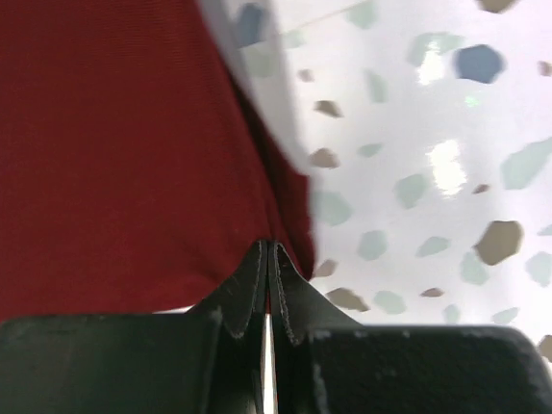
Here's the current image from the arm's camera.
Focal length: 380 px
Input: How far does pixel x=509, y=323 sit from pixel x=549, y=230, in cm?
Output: 5 cm
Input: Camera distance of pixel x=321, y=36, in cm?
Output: 13 cm
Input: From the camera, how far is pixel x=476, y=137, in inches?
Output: 5 in
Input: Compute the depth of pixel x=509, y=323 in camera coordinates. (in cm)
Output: 17 cm
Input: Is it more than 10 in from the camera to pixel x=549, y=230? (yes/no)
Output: No
